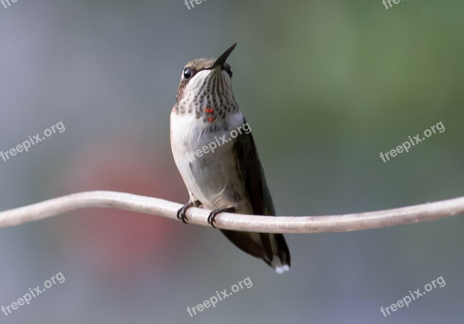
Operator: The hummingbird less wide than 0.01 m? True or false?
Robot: false
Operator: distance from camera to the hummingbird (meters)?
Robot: I'd say 0.242 m.
